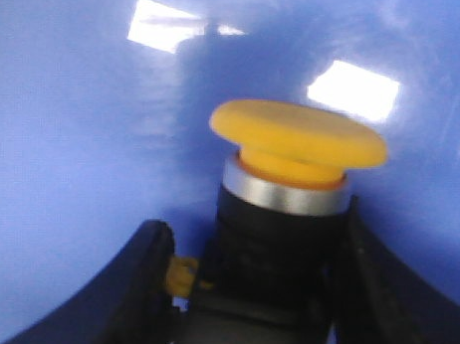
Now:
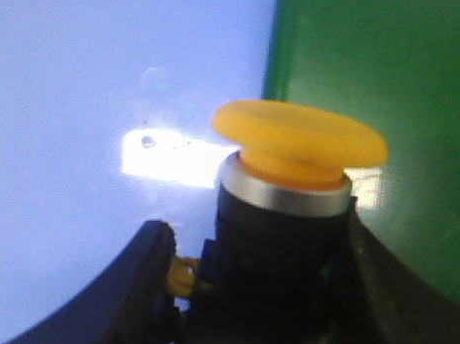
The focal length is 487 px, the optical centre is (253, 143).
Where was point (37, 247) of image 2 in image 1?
[148, 162]
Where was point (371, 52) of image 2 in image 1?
out of view
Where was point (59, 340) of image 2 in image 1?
on the gripper
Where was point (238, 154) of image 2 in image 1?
moved
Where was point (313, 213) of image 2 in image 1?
moved
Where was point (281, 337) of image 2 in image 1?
moved
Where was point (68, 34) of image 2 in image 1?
out of view
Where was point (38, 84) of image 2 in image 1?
out of view
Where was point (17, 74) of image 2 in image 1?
out of view
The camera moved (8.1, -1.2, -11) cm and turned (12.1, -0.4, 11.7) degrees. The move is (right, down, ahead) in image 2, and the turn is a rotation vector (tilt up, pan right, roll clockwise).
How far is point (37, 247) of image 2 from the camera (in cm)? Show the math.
Match in image 1: (148, 162)
Lens distortion: small
Without the rotation = (148, 162) rotated by (-12.1, 0.4, -11.7) degrees = (165, 288)
Shift in x = 165 - 37 = 128 px
Pixels from centre = 165 - 253 = -88 px
Depth = (focal length × move right - pixels from centre × move ahead) / shift = (487 × 8.1 - (-88) × (-11)) / 128 = (3944.7 - 968) / 128 = 2976.7 / 128 = 23.3 cm
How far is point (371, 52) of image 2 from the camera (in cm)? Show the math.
Match in image 1: out of view, so can't triangulate
Depth by eye ≈ 17.3 cm
